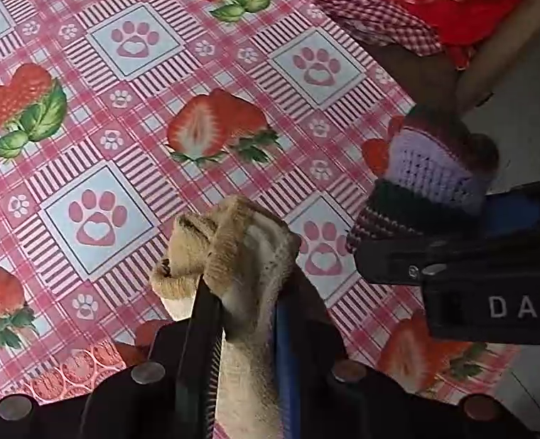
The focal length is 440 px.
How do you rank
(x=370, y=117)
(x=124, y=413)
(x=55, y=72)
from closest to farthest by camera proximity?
(x=124, y=413)
(x=55, y=72)
(x=370, y=117)

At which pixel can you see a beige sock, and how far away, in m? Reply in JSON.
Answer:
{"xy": [239, 299], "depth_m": 0.109}

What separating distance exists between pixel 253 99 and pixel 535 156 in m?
1.20

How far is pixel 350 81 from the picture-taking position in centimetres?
39.8

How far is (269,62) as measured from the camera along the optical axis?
15.33 inches

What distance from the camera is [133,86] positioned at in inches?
13.91

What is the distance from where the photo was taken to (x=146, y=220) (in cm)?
32.0

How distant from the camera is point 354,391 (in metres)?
0.07

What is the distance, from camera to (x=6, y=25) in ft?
1.12

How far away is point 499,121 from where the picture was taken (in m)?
1.20

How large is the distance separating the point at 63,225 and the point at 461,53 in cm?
59.2

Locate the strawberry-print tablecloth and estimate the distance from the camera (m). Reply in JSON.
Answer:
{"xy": [29, 92], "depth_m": 0.330}

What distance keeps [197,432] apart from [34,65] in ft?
1.24

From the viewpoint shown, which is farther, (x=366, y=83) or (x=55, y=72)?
(x=366, y=83)

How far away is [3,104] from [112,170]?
12.4cm

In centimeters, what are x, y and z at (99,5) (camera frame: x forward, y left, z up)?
(37.0, 16.8, 20.9)

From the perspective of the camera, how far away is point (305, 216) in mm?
349

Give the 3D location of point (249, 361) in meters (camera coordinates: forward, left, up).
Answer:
(0.115, 0.005, -0.039)

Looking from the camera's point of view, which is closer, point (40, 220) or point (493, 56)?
point (40, 220)
